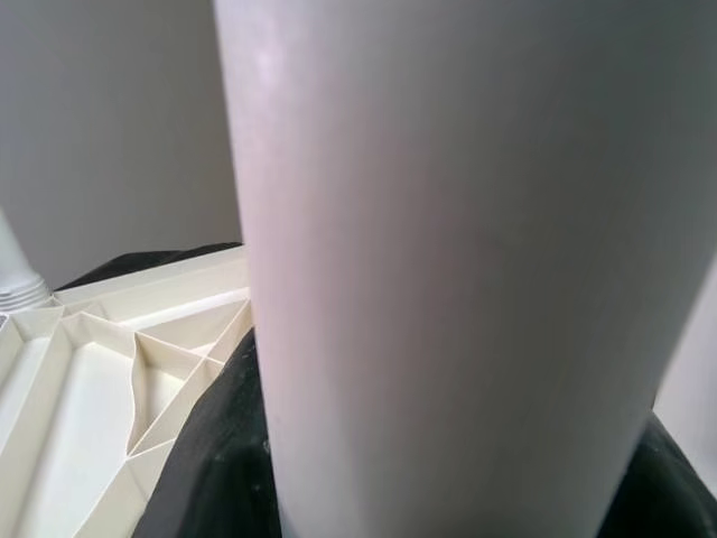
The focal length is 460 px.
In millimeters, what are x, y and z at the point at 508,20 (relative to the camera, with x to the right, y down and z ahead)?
(13, -21, 40)

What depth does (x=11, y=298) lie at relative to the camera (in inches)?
18.07

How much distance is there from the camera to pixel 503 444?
0.057 metres

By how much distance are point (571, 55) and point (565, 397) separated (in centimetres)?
3.8

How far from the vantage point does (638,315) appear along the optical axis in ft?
0.172

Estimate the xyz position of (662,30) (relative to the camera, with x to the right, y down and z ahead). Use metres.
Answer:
(0.027, -0.021, 0.040)

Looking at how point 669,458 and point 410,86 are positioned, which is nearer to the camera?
point 410,86

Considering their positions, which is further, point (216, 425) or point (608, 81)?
point (216, 425)

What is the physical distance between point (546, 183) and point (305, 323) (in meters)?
0.032

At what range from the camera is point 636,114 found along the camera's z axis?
43mm

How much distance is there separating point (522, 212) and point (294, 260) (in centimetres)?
2.6

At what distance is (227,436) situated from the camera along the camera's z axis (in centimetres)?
6.1

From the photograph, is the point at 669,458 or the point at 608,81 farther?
the point at 669,458

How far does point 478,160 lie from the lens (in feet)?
0.145

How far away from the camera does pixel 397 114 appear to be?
44mm

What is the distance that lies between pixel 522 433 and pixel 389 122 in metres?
0.041

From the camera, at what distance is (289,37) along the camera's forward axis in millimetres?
46

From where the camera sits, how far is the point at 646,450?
0.064 m

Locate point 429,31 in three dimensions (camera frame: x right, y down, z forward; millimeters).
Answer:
(6, -21, 41)

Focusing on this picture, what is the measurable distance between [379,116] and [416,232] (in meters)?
0.012

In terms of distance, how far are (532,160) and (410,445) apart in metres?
0.037
